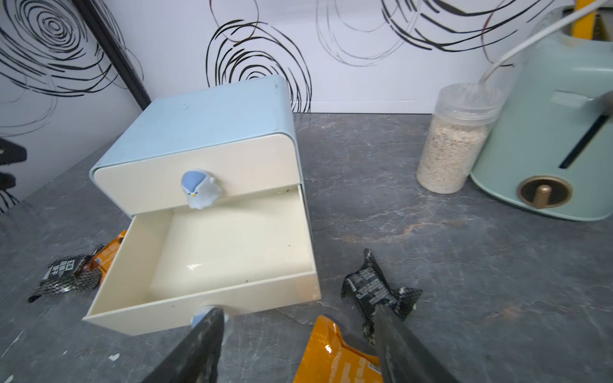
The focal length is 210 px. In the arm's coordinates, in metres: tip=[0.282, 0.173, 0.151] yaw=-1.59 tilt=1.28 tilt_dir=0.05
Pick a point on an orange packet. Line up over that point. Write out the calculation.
Orange packet: at (335, 363)
Going straight down, the gripper lands at: (330, 371)
Error right in the image ≈ 0.005 m
Error up in the image ≈ 0.004 m
Image right, in the arm's axes = (cos(yaw), sin(yaw)) = (cos(-1.59), sin(-1.59)) = (-0.019, -1.000)
Image up, in the arm's axes = (-sin(yaw), cos(yaw)) = (1.000, -0.019)
Move = error right × image right + error up × image up = 0.005 × (-0.019, -1.000) + 0.004 × (1.000, -0.019) = (0.004, -0.005) m
Target = tip + move = (0.282, 0.173) + (0.004, -0.005) = (0.286, 0.168) m
Length of the move = √(0.004² + (-0.005)²) = 0.006 m
Lined up before the move (within 0.02 m)? 0.006 < 0.02, so yes
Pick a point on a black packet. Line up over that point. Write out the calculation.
Black packet: at (69, 275)
Going straight down, the gripper lands at: (330, 371)
Error right in the image ≈ -0.341 m
Error up in the image ≈ 0.096 m
Image right, in the arm's axes = (cos(yaw), sin(yaw)) = (cos(-1.59), sin(-1.59)) = (-0.019, -1.000)
Image up, in the arm's axes = (-sin(yaw), cos(yaw)) = (1.000, -0.019)
Move = error right × image right + error up × image up = -0.341 × (-0.019, -1.000) + 0.096 × (1.000, -0.019) = (0.102, 0.339) m
Target = tip + move = (0.282, 0.173) + (0.102, 0.339) = (0.384, 0.512) m
Length of the move = √(0.102² + 0.339²) = 0.354 m
Lined up before the move (within 0.02 m)? 0.354 ≥ 0.02, so no
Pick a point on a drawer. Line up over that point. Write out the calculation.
Drawer: at (228, 256)
Going straight down, the gripper lands at: (330, 371)
Error right in the image ≈ -0.094 m
Error up in the image ≈ 0.082 m
Image right, in the arm's axes = (cos(yaw), sin(yaw)) = (cos(-1.59), sin(-1.59)) = (-0.019, -1.000)
Image up, in the arm's axes = (-sin(yaw), cos(yaw)) = (1.000, -0.019)
Move = error right × image right + error up × image up = -0.094 × (-0.019, -1.000) + 0.082 × (1.000, -0.019) = (0.084, 0.092) m
Target = tip + move = (0.282, 0.173) + (0.084, 0.092) = (0.366, 0.265) m
Length of the move = √(0.084² + 0.092²) = 0.125 m
Lined up before the move (within 0.02 m)? 0.125 ≥ 0.02, so no
